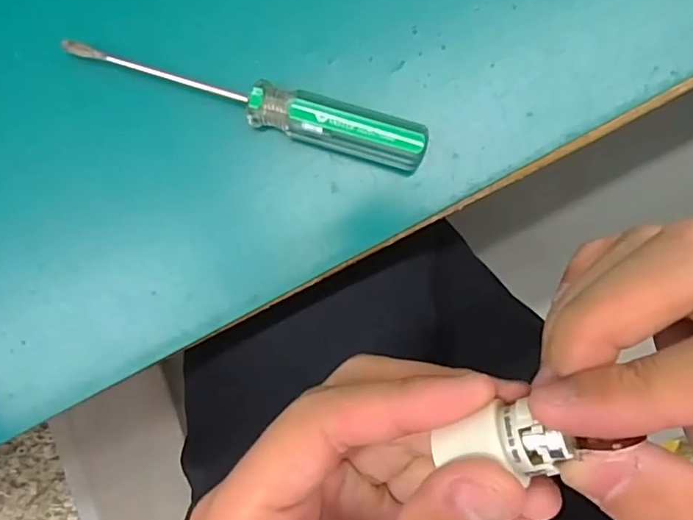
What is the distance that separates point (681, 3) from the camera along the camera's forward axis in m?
0.178

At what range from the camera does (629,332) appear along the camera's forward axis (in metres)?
0.123

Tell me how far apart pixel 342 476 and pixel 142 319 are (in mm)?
84

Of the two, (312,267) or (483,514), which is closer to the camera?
(483,514)

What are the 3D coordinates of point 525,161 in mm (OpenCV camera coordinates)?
(59, -32, 181)

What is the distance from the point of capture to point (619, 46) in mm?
179

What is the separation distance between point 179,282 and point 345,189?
0.209ft

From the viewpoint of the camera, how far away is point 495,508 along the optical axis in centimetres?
12.0

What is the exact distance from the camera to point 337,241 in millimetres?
181

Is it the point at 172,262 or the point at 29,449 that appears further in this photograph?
the point at 29,449

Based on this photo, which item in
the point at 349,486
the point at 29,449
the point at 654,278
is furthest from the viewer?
the point at 29,449

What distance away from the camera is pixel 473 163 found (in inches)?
7.13

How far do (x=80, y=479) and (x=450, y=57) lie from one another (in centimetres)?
55.6

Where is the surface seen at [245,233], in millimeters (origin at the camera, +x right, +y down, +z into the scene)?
(-34, -9, 184)

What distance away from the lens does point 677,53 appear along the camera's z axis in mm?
178

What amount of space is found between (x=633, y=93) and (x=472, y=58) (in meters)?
0.053

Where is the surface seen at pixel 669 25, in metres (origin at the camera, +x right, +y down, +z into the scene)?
(0.104, -0.076, 0.179)

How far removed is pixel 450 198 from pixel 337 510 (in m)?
0.105

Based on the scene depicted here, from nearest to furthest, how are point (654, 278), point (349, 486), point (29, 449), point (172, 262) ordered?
point (654, 278)
point (349, 486)
point (172, 262)
point (29, 449)

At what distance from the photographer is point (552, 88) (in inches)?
7.05

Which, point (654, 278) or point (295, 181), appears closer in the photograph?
point (654, 278)

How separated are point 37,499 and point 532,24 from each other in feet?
3.165

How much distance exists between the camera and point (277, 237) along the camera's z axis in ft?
0.597
